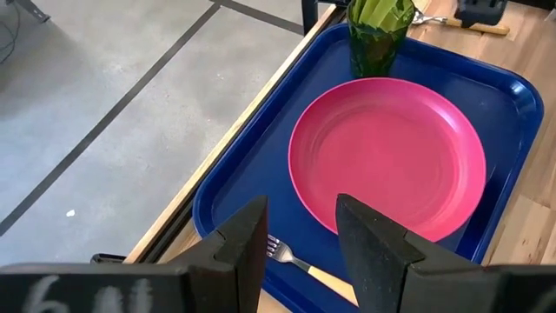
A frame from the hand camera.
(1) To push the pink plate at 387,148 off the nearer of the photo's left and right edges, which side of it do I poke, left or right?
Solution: Left.
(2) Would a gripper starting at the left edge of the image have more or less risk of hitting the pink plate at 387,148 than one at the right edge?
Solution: Less.
